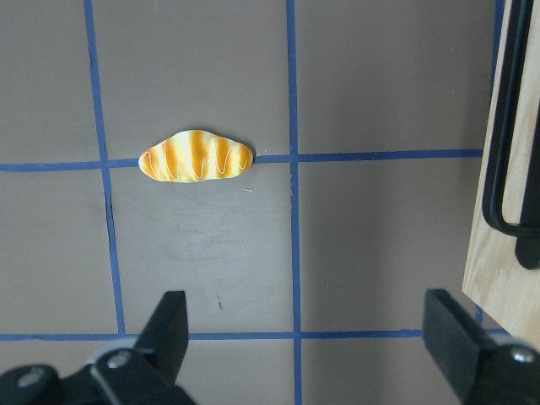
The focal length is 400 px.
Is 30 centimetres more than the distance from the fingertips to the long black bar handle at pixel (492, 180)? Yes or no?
yes
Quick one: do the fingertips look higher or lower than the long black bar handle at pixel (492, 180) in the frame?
lower
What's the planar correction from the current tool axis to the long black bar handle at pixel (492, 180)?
right 12.9 centimetres; up 3.0 centimetres
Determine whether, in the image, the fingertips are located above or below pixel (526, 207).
below
